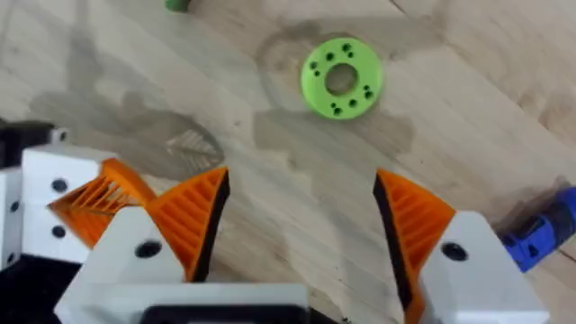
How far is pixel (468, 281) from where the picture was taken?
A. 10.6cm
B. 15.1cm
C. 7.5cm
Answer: A
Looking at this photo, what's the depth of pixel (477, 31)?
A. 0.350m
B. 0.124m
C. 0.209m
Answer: A
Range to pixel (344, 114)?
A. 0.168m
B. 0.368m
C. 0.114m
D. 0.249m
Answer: B
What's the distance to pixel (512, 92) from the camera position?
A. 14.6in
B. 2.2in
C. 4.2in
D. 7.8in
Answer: A
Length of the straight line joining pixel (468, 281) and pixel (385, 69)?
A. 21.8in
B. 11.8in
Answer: B
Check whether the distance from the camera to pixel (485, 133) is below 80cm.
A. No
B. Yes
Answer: B
